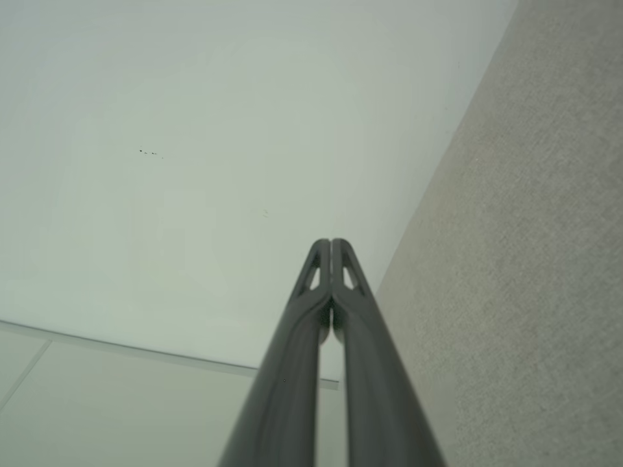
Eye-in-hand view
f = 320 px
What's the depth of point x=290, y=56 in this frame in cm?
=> It's roughly 51.2 centimetres from the lens.
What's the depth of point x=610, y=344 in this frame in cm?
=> It's roughly 13.9 centimetres from the lens.
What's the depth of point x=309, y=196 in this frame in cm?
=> It's roughly 66.3 centimetres from the lens.
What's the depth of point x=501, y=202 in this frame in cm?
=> It's roughly 24.1 centimetres from the lens.
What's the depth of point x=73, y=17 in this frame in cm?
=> It's roughly 50.8 centimetres from the lens.
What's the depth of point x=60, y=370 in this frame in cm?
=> It's roughly 84.1 centimetres from the lens.
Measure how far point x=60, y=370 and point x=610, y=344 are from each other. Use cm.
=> approx 110.0 centimetres
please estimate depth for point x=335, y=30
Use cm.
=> Around 48.2 centimetres.
